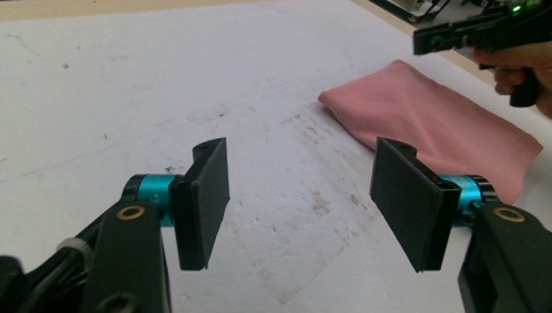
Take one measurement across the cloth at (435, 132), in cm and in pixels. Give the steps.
Real span ≈ 19.9 cm
Edge pixels: (349, 83), (522, 183)
Span in pixels = √((522 − 349)² + (183 − 83)²) = 200 px
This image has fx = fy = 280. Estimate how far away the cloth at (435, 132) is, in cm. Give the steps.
Distance from the camera = focal length × real span / span in pixels = 280 × 19.9 / 200 = 27.9 cm
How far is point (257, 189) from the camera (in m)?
0.215
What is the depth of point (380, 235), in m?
0.213
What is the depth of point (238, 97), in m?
0.283
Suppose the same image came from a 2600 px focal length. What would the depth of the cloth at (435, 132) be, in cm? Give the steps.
Distance from the camera = focal length × real span / span in pixels = 2600 × 19.9 / 200 = 258.7 cm
